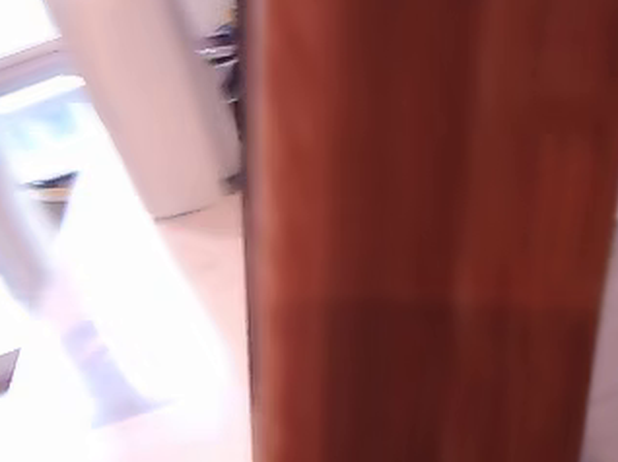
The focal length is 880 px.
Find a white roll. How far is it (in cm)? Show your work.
Position in the image: (152, 80)
Edge pixels: (95, 106), (199, 56)
Apparent size = √((199 - 95)² + (106 - 56)²) = 115 px
Physical size ≈ 9.9 cm
Depth = focal length × physical size / apparent size = 880 × 9.9 / 115 = 75.8 cm
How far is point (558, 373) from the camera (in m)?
0.09
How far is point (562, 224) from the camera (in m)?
0.08
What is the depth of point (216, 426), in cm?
44.5
